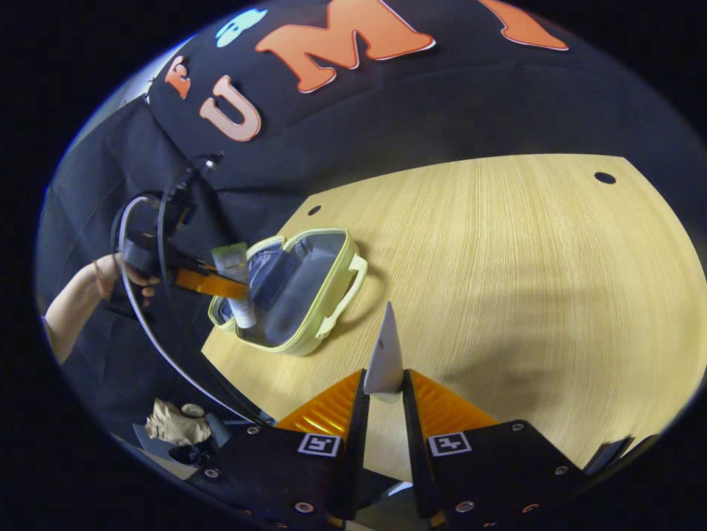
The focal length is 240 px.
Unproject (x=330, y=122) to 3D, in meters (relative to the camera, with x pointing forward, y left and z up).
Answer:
(0.517, 0.074, 0.428)

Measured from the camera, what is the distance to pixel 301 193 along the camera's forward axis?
2.750ft

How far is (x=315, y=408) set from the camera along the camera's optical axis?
98 mm

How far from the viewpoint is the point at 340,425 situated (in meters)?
0.08

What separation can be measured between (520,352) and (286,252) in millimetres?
519

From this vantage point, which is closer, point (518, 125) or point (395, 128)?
point (518, 125)

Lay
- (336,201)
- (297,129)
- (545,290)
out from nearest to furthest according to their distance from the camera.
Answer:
(545,290) → (297,129) → (336,201)

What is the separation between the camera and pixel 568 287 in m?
0.22

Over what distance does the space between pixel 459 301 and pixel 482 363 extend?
0.11m

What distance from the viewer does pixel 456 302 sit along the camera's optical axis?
0.32m

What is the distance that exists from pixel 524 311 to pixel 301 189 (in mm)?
807

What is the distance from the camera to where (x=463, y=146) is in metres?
0.47

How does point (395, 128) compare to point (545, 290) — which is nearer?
point (545, 290)

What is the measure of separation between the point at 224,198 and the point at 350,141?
61.6 centimetres

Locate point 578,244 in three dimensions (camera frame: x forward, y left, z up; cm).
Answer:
(24.3, -35.2, 4.3)

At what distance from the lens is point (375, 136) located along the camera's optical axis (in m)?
0.53

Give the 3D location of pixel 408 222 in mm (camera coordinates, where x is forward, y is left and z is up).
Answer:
(492, -117, 107)

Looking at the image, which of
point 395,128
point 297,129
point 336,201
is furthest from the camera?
point 336,201

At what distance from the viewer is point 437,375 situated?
252 millimetres

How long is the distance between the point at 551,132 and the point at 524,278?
424 millimetres

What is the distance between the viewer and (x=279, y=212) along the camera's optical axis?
36.53 inches

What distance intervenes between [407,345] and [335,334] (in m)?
0.13

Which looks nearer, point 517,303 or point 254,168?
point 517,303
